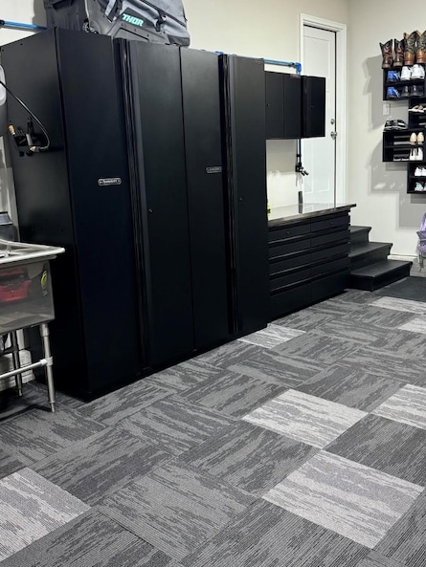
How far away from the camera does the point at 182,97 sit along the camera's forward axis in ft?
11.0

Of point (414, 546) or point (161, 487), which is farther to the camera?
point (161, 487)

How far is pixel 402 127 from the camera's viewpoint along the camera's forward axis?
551cm

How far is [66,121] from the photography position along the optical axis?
278 centimetres

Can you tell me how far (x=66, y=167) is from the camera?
2.83 meters

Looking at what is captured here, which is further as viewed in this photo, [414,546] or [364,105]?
[364,105]

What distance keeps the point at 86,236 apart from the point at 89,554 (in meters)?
1.56

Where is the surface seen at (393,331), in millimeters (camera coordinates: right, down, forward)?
(1302, 341, 4121)

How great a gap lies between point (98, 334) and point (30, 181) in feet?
3.06

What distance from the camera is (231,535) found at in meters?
2.05

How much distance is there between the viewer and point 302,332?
416 centimetres

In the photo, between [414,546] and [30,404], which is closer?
[414,546]

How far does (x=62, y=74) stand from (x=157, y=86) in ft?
2.10

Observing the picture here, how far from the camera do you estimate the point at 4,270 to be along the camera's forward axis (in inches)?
104

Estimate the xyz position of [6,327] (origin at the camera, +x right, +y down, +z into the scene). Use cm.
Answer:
(-100, 21, 269)

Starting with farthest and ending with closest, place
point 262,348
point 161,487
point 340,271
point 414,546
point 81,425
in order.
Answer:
point 340,271, point 262,348, point 81,425, point 161,487, point 414,546

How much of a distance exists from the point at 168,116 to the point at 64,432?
6.12ft

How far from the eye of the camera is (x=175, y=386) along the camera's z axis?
329cm

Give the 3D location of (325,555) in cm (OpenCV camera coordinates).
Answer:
(38, 91, 195)

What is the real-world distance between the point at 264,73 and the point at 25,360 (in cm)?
254

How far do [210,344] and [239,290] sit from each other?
440 millimetres

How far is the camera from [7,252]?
2.78 metres

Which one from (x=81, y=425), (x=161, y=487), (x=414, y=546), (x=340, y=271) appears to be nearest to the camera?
(x=414, y=546)
